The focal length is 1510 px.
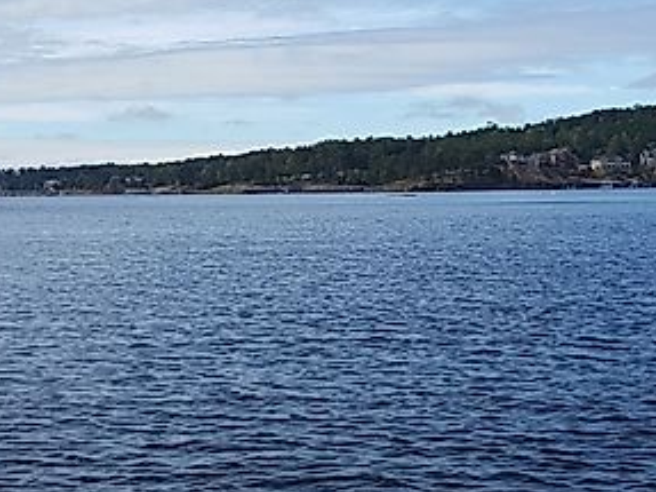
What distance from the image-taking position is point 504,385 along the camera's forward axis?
35.7 metres

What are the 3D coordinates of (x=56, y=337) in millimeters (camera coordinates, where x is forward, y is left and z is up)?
(48734, 8694, -2947)

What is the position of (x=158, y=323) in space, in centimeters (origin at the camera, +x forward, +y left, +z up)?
(5267, 585, -271)

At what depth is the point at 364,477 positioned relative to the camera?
83.3ft

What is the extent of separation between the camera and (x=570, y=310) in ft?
181

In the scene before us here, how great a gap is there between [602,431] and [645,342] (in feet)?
50.3

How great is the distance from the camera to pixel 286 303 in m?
60.1

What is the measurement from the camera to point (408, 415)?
104ft

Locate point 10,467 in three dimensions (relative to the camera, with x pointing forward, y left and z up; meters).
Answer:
(26.81, 5.60, -3.93)

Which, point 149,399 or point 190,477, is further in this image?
point 149,399

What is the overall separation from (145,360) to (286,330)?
312 inches

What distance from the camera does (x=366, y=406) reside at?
108ft

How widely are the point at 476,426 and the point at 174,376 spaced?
1091 cm

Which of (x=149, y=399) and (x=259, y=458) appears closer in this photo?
(x=259, y=458)

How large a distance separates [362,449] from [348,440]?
103 centimetres

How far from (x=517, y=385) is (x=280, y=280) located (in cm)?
3958

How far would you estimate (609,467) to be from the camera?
25.8 metres

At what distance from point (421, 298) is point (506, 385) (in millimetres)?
26085

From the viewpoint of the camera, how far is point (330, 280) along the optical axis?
73.9 meters

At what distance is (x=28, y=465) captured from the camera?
2701 centimetres
